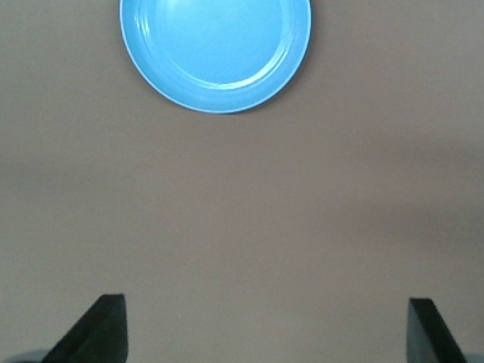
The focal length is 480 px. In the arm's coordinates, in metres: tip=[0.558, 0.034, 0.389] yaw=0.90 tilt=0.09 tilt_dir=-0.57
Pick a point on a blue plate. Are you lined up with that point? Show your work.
Blue plate: at (216, 6)
Spot straight below the gripper: (287, 119)
Gap right in the image ≈ -0.073 m
Gap up in the image ≈ 0.124 m
Image right, in the arm's axes = (cos(yaw), sin(yaw)) = (cos(0.90), sin(0.90)) = (0.622, 0.783)
Image up, in the arm's axes = (-sin(yaw), cos(yaw)) = (-0.783, 0.622)
Move = gap right × image right + gap up × image up = -0.073 × (0.622, 0.783) + 0.124 × (-0.783, 0.622) = (-0.142, 0.020) m
New position = tip + move = (0.558, 0.034) + (-0.142, 0.020) = (0.416, 0.054) m
Distance to move = √((-0.142)² + 0.020²) = 0.143 m
Lined up (within 0.02 m)? 0.143 ≥ 0.02, so no
